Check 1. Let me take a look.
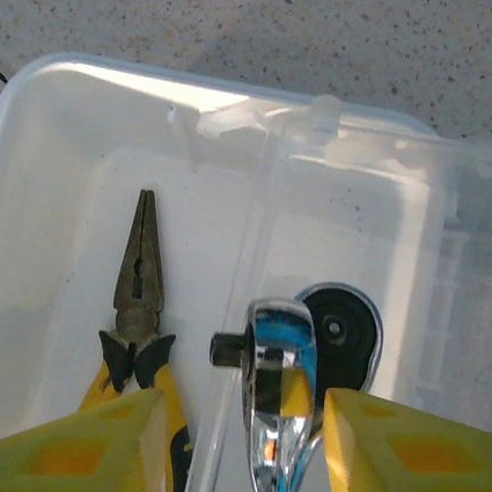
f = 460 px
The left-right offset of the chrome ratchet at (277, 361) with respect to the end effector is seven millimetres to the right.
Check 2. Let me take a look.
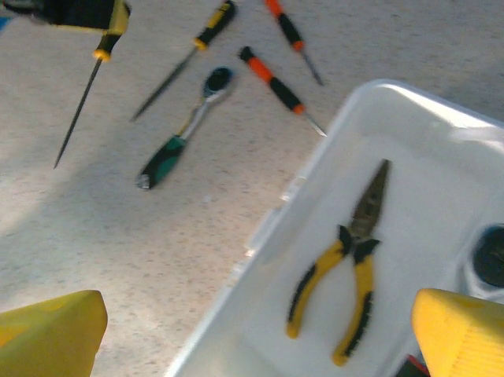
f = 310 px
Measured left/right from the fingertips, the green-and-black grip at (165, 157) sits eighty-nine millimetres to the left.
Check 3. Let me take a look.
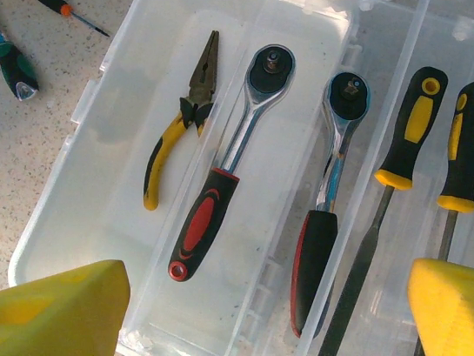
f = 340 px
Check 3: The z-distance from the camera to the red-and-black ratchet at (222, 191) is one hundred ninety-three millimetres.
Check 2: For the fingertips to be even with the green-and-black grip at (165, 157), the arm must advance two hundred twenty-two millimetres.
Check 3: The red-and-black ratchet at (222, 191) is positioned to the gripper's left.
